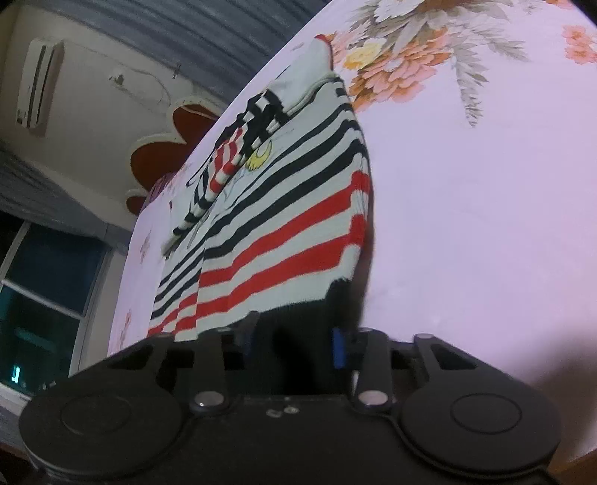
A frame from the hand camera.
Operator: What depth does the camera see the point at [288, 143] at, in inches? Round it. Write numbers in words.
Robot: eleven inches
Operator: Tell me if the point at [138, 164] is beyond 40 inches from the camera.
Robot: yep
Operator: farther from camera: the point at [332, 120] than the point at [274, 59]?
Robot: nope
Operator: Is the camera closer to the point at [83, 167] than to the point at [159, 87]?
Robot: nope
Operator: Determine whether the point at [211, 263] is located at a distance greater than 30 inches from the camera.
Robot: nope
